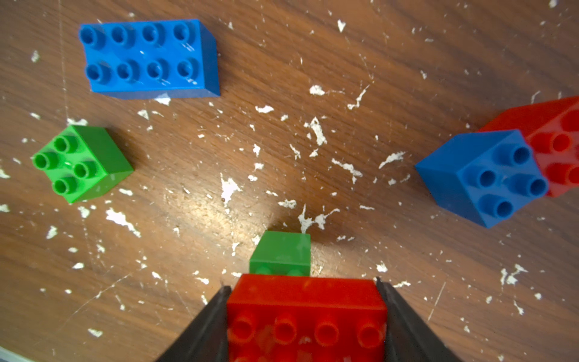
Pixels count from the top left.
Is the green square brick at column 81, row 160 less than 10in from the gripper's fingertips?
yes
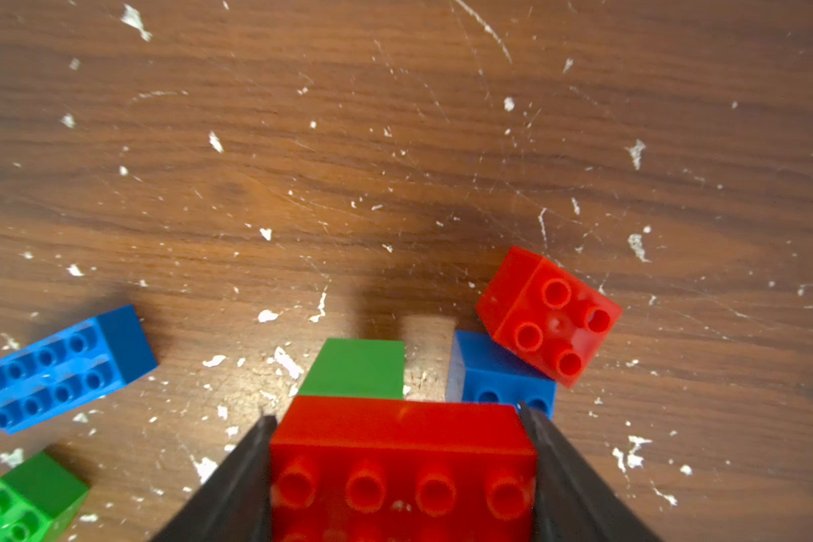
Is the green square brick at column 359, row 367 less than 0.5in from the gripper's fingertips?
no
